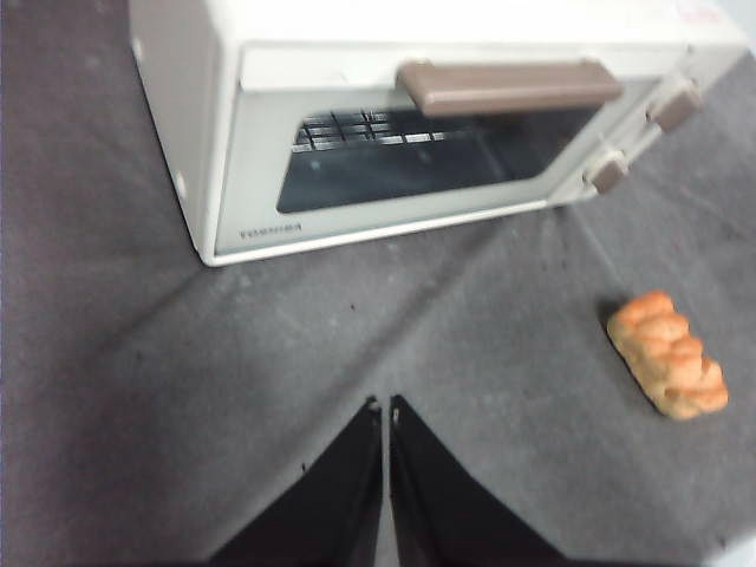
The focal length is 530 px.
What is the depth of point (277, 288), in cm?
38.9
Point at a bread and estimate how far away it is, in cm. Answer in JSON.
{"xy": [683, 383], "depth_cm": 41.8}
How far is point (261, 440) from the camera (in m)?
0.33
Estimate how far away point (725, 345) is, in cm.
51.6
